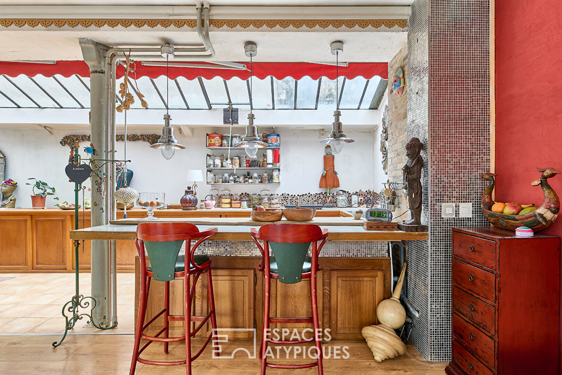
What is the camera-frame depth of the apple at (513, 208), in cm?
216.2
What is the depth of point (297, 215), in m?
3.090
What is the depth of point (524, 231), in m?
1.965
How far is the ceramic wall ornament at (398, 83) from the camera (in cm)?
328.5
